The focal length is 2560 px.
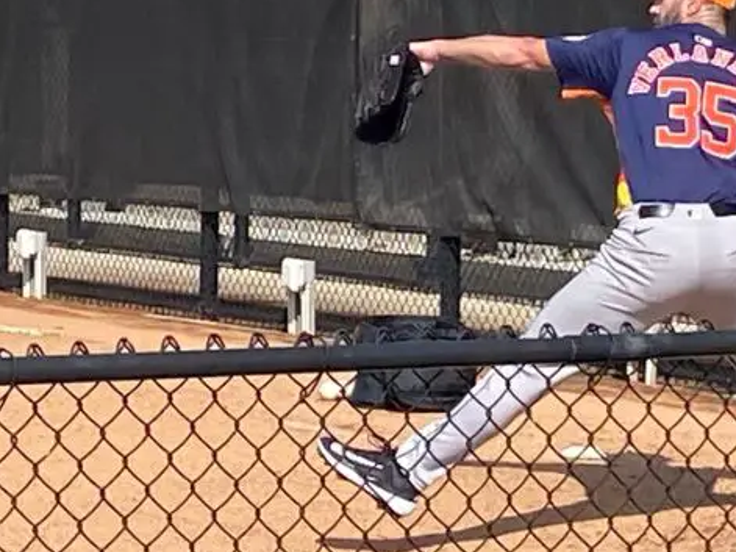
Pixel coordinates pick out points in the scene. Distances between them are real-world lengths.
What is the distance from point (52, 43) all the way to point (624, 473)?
713 centimetres

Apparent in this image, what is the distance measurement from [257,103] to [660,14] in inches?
240

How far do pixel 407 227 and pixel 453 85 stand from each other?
793 millimetres

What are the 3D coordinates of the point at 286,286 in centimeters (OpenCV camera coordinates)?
(-44, 6, 1386)

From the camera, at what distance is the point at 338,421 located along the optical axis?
1071 cm

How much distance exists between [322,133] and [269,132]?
46 cm

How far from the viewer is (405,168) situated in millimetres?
13048

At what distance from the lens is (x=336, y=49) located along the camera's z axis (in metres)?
13.5

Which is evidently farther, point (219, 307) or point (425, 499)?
point (219, 307)

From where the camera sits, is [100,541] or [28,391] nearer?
[100,541]

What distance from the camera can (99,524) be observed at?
8462 millimetres

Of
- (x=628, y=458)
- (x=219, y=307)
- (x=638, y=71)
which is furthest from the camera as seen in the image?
(x=219, y=307)

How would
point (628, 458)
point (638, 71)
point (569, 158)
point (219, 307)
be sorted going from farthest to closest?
1. point (219, 307)
2. point (569, 158)
3. point (628, 458)
4. point (638, 71)

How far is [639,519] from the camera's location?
8429 mm

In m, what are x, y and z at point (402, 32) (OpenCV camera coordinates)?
(0.17, -1.24, 13.01)

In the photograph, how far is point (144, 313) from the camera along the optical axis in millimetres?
15108

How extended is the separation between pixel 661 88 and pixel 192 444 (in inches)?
110

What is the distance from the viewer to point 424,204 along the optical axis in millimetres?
12962

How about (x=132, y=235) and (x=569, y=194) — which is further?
(x=132, y=235)

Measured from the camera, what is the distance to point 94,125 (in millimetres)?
15093

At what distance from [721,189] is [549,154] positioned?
178 inches

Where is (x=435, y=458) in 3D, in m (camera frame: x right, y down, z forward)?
(0.20, 0.55, 7.73)

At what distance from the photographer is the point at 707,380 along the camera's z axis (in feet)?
38.0
